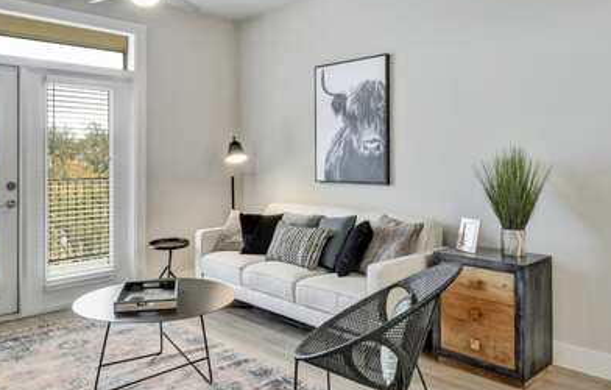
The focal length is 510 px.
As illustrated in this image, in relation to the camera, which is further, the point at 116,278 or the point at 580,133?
the point at 116,278

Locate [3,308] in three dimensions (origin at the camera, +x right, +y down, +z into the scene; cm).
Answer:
(-229, 85, 391)

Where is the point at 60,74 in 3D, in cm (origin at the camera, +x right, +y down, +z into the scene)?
(-198, -98, 402)

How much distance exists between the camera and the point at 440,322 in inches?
126

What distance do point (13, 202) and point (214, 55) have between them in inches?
90.7

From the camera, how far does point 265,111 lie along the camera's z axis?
5022mm

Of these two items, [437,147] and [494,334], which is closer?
[494,334]

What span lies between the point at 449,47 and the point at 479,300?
5.67ft

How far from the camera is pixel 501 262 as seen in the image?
291cm

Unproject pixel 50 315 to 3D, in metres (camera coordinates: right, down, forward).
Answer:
(-2.00, 0.94, 4.06)

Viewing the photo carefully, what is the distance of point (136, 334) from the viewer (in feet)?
11.7

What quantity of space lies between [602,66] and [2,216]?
4.16 m

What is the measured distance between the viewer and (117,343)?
340cm

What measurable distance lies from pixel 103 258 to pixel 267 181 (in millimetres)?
1642

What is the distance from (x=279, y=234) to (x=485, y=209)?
153 centimetres

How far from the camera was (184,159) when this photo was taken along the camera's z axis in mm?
4898

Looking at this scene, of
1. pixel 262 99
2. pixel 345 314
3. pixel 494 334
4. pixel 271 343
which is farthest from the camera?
pixel 262 99

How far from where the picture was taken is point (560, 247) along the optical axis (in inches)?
123

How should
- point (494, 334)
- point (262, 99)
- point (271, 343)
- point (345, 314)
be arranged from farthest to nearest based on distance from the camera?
point (262, 99) > point (271, 343) > point (494, 334) > point (345, 314)

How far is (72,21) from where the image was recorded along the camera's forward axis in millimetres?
4071

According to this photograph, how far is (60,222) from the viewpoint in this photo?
414 centimetres

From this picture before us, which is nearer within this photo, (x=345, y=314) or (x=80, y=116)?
(x=345, y=314)

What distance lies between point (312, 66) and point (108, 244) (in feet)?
7.78
